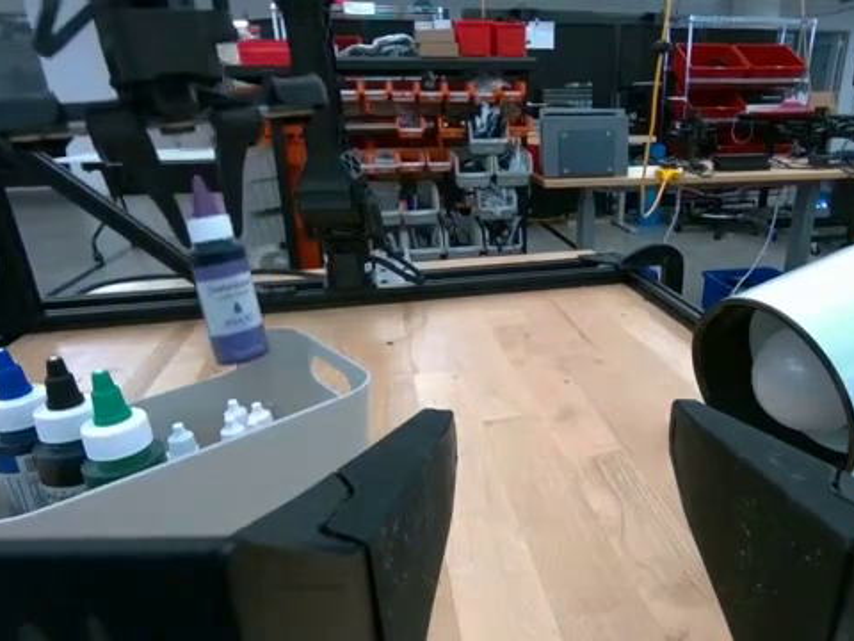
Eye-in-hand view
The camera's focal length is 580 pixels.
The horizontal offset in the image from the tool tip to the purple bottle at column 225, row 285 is 191 millimetres to the left.
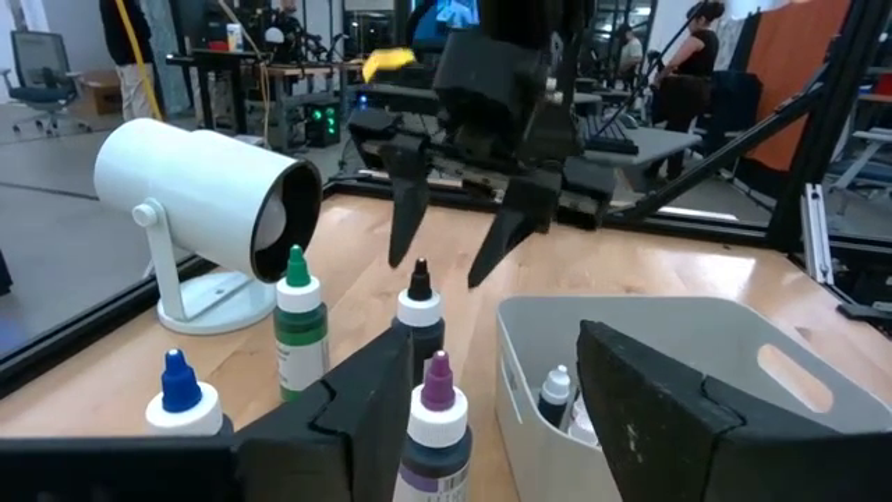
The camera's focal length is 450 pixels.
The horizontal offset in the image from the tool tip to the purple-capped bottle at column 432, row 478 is 18 millimetres to the left.
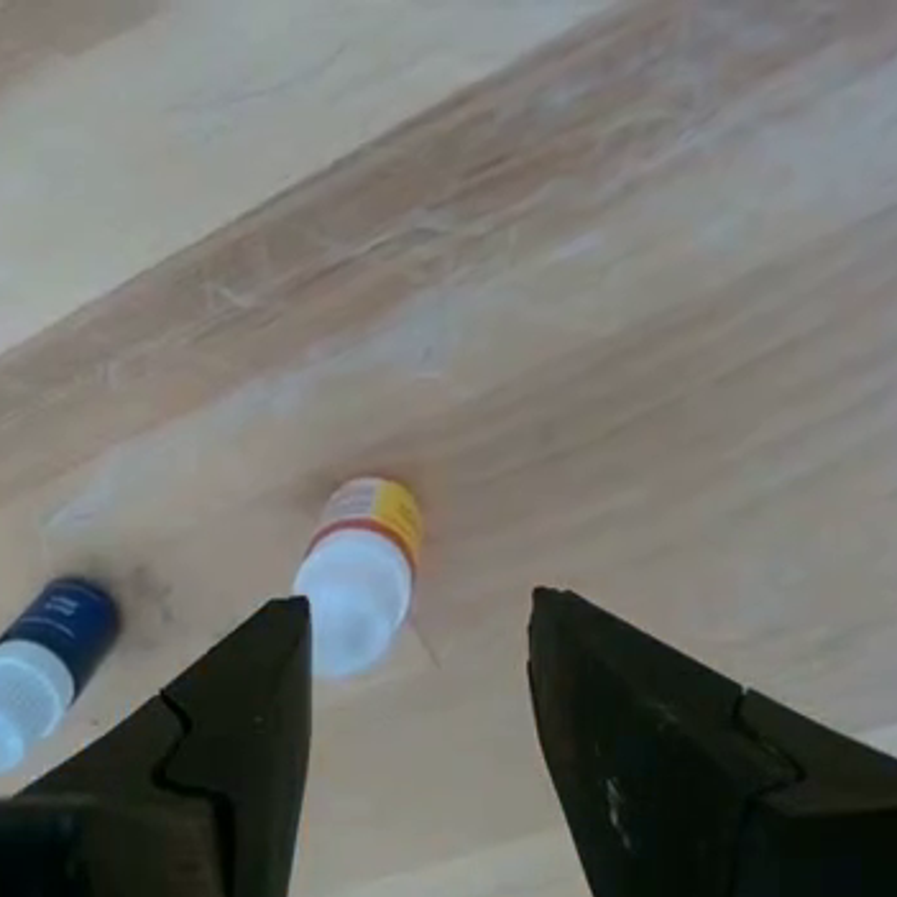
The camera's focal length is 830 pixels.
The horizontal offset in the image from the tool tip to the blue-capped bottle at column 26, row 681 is 64 millimetres to the left.
